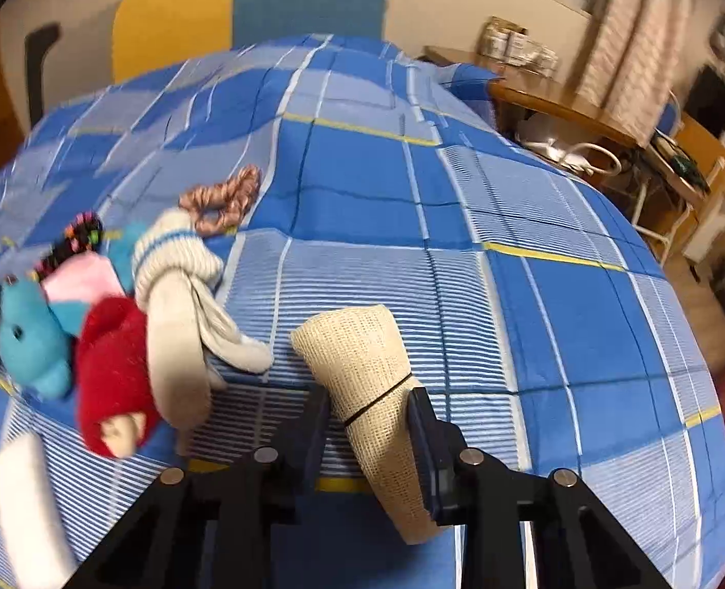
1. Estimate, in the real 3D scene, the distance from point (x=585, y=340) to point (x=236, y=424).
0.223 m
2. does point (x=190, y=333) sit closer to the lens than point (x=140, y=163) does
yep
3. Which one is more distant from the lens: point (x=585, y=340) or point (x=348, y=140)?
point (x=348, y=140)
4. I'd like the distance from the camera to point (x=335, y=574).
0.096 m
